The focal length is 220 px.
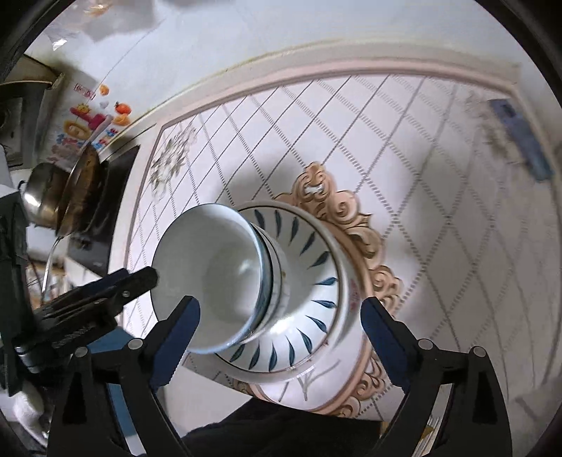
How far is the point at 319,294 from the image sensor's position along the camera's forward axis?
213 millimetres

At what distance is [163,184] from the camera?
16.10 inches

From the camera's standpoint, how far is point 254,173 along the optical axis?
0.31m

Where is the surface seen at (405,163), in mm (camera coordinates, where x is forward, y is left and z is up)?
(229, -159, 94)

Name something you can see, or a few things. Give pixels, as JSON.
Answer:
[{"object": "pan", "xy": [77, 190]}]

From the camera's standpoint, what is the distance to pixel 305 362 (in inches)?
7.42

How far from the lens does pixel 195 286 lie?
0.20m

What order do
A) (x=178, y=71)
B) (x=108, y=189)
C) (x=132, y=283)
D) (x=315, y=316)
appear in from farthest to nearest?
(x=108, y=189)
(x=178, y=71)
(x=315, y=316)
(x=132, y=283)

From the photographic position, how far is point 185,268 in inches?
7.68

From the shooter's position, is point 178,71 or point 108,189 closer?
point 178,71

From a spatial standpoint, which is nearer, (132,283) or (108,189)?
(132,283)

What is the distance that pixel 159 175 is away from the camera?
0.42m

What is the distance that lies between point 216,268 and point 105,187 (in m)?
0.54

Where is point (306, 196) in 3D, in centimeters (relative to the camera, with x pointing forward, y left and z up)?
(27.3, -3.4, 5.3)

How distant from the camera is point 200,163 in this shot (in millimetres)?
370

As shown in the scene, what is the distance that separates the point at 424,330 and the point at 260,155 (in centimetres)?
32.5

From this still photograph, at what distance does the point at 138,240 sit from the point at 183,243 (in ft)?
1.02

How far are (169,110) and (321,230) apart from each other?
1.812 ft
